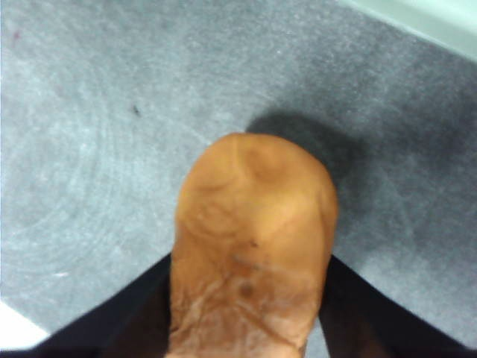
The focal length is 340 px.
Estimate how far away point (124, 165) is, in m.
0.148
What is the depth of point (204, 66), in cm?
12.8
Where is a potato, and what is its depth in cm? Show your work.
Position in the image: (254, 216)
Endpoints: (174, 242), (330, 254)
Apparent size = √((330 - 174)² + (254 - 242)²) = 156 px
Real size ≈ 4.4 cm
Depth = focal length · real size / apparent size = 340 · 4.4 / 156 = 9.6 cm
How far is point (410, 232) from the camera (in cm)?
12.1
